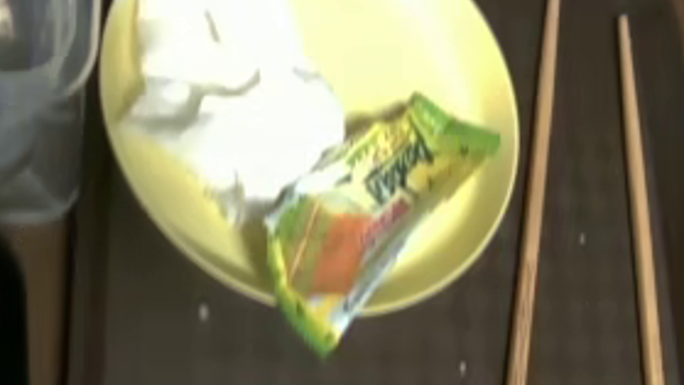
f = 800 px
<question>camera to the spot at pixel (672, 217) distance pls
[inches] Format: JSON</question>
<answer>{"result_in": 16.4}</answer>
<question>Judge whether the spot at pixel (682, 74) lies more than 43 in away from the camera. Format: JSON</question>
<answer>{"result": false}</answer>
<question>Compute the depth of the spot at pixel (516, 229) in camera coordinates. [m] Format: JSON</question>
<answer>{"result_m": 0.378}</answer>
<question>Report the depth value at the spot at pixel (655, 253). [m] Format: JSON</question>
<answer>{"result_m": 0.405}</answer>
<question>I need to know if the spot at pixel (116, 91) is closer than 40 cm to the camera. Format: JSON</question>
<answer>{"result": true}</answer>
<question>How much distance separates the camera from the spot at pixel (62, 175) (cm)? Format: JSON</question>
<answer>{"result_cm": 29.6}</answer>
